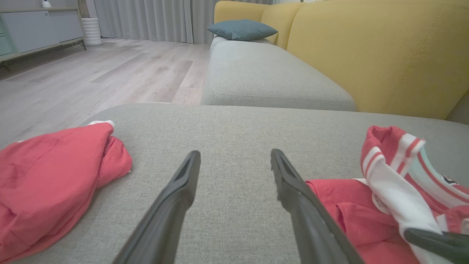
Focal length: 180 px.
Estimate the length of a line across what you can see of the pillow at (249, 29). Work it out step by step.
True size ≈ 66.3 cm
Opposite edges: (207, 28), (277, 31)
Apparent size = √((277 − 207)² + (31 − 28)²) = 70 px
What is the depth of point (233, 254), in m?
0.163
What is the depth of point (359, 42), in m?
0.691
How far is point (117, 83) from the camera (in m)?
1.445
